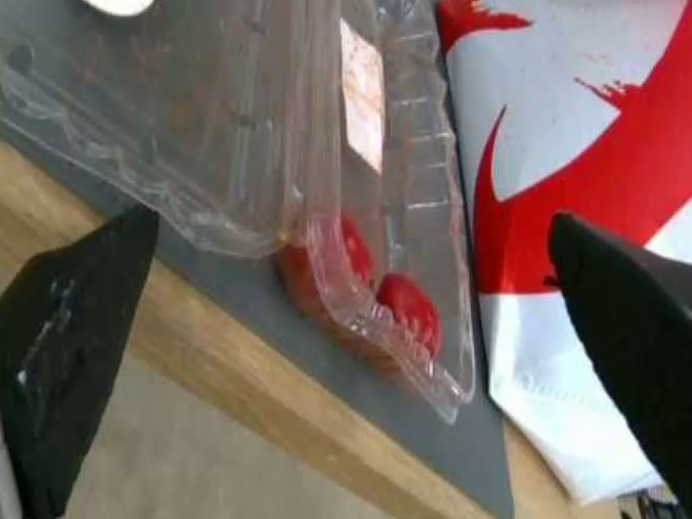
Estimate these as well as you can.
Prompt: Which one is more distant from the lens: the surface at (671, 17) or the surface at (554, 34)?
Response: The surface at (554, 34).

Prompt: Depth reading at the surface at (197, 478)?
Response: 36.6 inches.

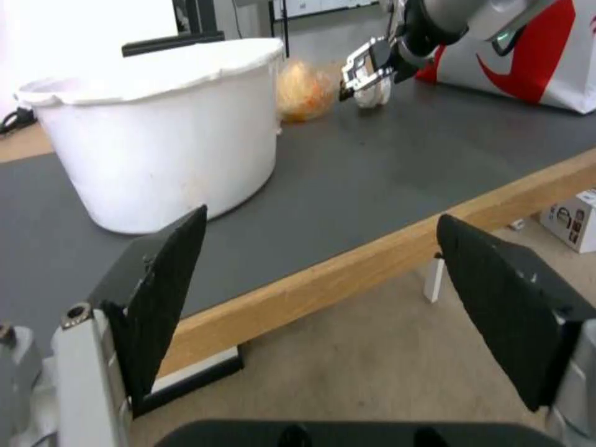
Prompt: Which one is more distant from the lens: the surface at (244, 19) or the surface at (565, 175)?
Response: The surface at (244, 19).

Prompt: Depth reading at the surface at (388, 308)?
Response: 47.3 inches.

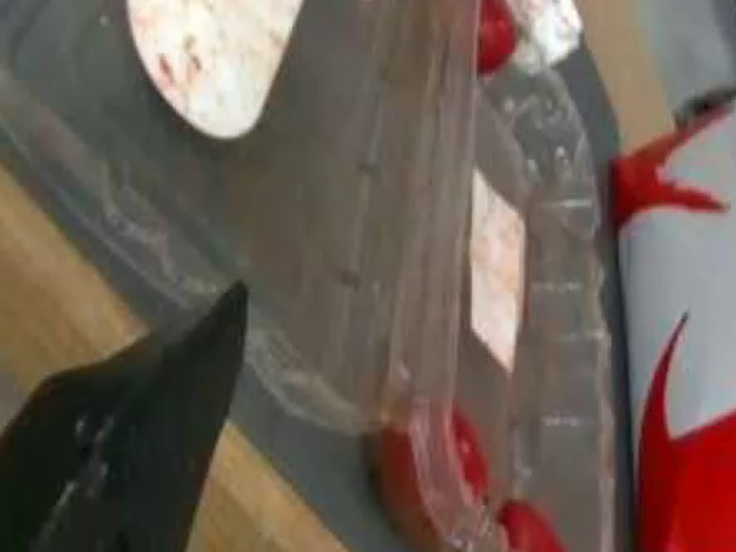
Prompt: Which one is more distant from the lens: the surface at (688, 341) or the surface at (273, 439)?
Response: The surface at (688, 341).

Prompt: Depth reading at the surface at (723, 14)?
Response: 130.8 inches.

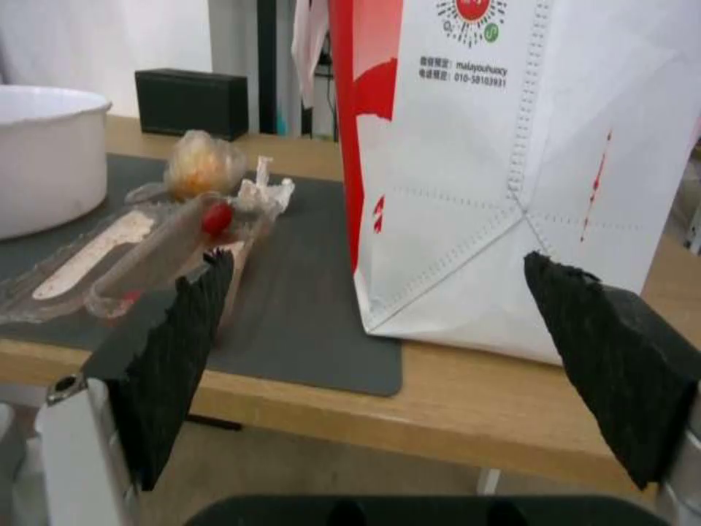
Prompt: Which one is more distant from the lens: the surface at (344, 291) or the surface at (391, 326)?
Response: The surface at (344, 291).

Prompt: Depth reading at the surface at (343, 286)?
Response: 14.2 inches.

